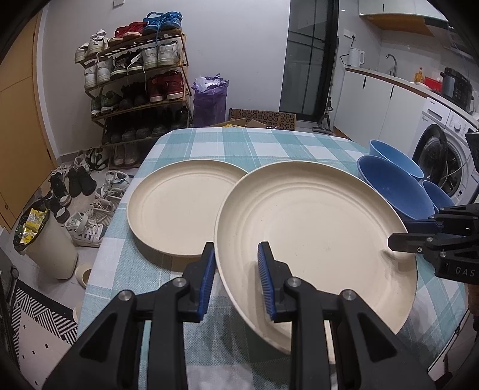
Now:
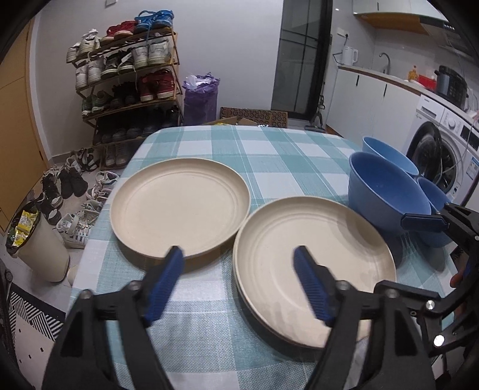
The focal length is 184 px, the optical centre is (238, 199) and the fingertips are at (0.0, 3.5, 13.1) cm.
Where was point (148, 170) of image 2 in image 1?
[163, 171]
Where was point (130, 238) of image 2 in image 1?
[148, 236]
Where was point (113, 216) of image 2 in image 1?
[130, 214]
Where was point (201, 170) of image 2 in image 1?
[215, 171]
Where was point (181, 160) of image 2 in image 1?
[195, 161]
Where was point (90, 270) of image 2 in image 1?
[106, 268]
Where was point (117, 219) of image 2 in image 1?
[134, 218]
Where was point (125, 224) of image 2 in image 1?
[142, 222]
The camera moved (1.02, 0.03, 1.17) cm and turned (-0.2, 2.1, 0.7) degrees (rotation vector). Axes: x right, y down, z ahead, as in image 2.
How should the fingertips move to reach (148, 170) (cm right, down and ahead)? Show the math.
In image 1: (163, 171)
Lens distortion: small
With the camera's turn undone = (163, 171) rotated by (0.2, -2.1, -0.7) degrees = (155, 171)
Parallax in x = 155 − 148 = 7 px, too small to triangulate
Estimated depth ≈ 28.3 cm
Right of the camera ≈ -15.2 cm
Down from the camera ≈ -4.9 cm
Offset = (right, down, depth) − fingertips = (-15.2, -4.9, 28.3) − (0.0, 3.5, 13.1) = (-15.2, -8.4, 15.2) cm
Between the fingers? no
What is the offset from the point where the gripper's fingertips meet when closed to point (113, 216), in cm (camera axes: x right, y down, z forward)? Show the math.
In image 1: (130, 214)
Lens distortion: too large to triangulate
Estimated depth ≈ 20.4 cm
Right of the camera ≈ -16.6 cm
Down from the camera ≈ 2.2 cm
Offset = (right, down, depth) − fingertips = (-16.6, 2.2, 20.4) − (0.0, 3.5, 13.1) = (-16.6, -1.3, 7.3) cm
Between the fingers? no
